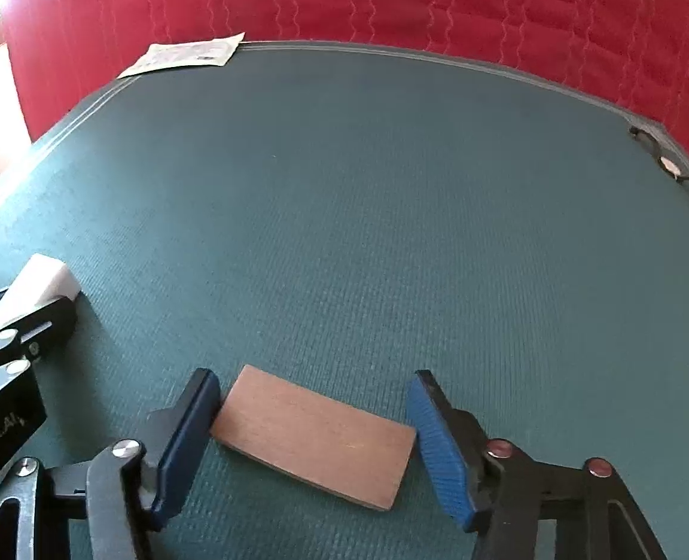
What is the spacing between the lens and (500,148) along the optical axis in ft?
0.798

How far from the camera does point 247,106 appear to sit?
10.50 inches

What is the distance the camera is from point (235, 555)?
0.286 feet

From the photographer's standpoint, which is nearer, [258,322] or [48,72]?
[258,322]

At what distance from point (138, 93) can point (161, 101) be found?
1.99 inches

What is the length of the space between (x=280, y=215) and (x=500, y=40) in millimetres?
408

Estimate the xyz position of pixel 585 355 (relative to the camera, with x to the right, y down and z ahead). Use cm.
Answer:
(10.9, 3.3, 13.8)

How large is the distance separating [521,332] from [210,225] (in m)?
0.156

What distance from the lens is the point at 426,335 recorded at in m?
0.143

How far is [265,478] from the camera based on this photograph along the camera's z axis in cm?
10.5

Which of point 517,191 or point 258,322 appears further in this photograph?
point 517,191

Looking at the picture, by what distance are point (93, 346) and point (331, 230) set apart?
123 millimetres

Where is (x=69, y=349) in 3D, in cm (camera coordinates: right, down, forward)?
(-11.9, 3.1, 12.6)

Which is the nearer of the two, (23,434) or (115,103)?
(23,434)

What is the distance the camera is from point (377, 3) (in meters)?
0.367

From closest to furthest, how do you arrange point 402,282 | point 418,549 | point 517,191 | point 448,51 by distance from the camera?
point 418,549, point 402,282, point 517,191, point 448,51

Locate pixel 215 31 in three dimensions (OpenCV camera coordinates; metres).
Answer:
(-0.171, -0.349, 0.408)

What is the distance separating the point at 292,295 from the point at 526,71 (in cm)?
45.5

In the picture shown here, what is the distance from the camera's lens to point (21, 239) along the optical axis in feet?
0.550

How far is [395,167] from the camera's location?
21.5 centimetres

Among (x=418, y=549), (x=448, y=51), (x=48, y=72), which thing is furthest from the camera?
(x=48, y=72)

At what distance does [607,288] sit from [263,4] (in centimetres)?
48.9

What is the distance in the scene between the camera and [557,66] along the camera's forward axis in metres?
0.373
